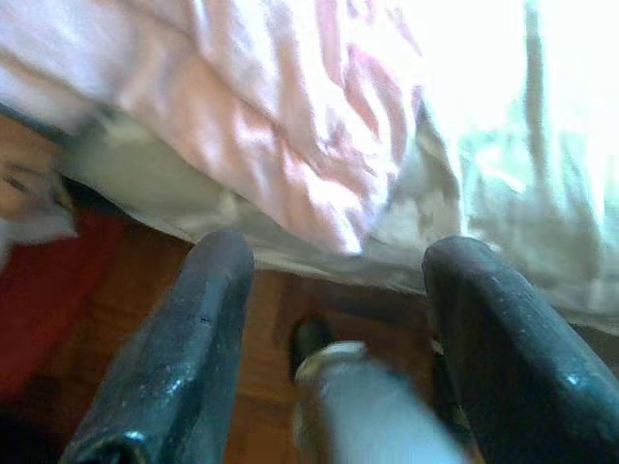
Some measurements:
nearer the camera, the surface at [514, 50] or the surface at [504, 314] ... the surface at [504, 314]
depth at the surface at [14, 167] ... 21 cm
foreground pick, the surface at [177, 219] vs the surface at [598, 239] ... the surface at [598, 239]
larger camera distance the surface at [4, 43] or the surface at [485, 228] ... the surface at [485, 228]
